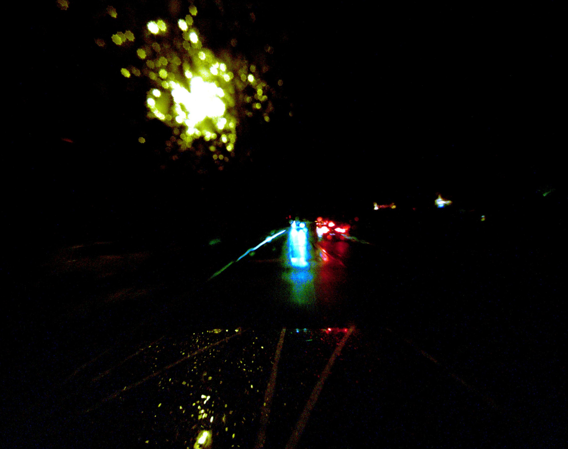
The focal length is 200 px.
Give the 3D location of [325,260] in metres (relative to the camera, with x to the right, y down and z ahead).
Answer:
(1.75, 1.45, 8.59)

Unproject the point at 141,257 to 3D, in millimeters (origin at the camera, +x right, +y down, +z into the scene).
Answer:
(-5149, 1107, 7136)

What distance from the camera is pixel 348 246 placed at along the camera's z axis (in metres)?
12.7

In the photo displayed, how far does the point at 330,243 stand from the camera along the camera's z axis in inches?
572

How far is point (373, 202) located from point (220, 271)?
144 ft

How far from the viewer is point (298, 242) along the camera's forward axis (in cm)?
1551

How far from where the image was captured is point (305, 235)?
2269 cm

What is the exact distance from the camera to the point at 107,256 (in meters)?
6.07

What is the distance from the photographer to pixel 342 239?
53.9 feet

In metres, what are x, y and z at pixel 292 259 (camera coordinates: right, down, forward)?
(0.34, 1.53, 9.25)

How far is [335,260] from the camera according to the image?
28.0ft

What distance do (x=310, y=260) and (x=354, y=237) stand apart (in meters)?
11.1

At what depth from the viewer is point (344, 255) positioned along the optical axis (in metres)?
9.74

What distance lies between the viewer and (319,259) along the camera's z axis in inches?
344
